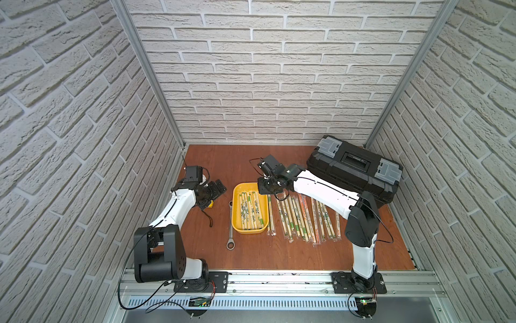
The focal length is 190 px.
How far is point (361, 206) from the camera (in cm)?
54.4
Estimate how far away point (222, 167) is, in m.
1.119
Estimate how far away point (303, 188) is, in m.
0.574
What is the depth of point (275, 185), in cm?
69.2
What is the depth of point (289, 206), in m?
0.965
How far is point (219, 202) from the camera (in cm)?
97.9
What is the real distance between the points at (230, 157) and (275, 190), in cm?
52.7
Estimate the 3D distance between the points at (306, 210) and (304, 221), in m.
0.061
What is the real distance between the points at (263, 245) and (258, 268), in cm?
9.1
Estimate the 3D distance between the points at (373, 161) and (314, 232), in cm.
43.4
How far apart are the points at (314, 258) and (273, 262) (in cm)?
17.4
